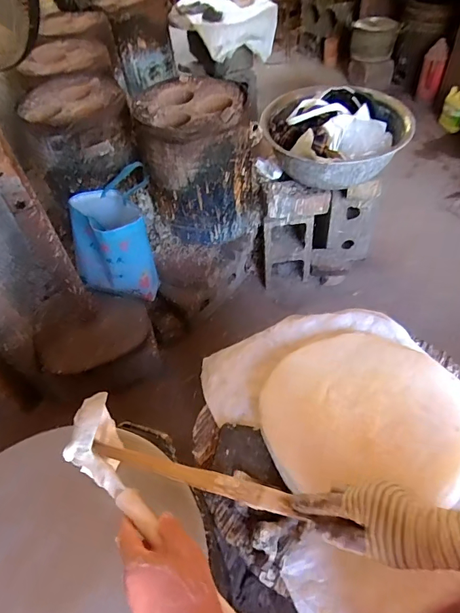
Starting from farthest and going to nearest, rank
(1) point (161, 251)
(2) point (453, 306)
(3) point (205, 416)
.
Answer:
1. (2) point (453, 306)
2. (1) point (161, 251)
3. (3) point (205, 416)

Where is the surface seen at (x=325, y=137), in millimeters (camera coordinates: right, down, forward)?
(330, -585, 1430)

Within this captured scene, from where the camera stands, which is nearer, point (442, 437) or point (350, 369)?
point (442, 437)

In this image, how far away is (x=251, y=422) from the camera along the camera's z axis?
2.703ft

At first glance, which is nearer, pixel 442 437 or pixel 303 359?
pixel 442 437

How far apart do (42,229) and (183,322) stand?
714 mm

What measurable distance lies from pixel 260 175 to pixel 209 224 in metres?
0.304

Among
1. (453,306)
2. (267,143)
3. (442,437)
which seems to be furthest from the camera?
(453,306)

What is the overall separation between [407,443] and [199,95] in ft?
3.986

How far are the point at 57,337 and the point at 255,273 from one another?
2.923 ft

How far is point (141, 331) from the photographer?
152.6cm

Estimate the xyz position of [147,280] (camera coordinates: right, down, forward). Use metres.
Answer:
(-0.304, -0.096, 1.525)

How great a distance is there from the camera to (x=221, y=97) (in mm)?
1339

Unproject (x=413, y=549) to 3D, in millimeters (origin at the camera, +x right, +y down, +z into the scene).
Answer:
(181, 239, 406)

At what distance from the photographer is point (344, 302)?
1.890 m

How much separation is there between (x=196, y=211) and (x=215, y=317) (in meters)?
0.546

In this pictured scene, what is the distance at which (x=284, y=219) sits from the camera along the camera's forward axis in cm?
158.7

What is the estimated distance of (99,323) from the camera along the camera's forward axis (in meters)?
1.510

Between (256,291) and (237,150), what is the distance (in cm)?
73.4

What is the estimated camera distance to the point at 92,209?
4.863 ft

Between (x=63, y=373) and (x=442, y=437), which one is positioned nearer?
(x=442, y=437)

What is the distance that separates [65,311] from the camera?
1511mm

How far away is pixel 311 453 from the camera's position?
0.737m
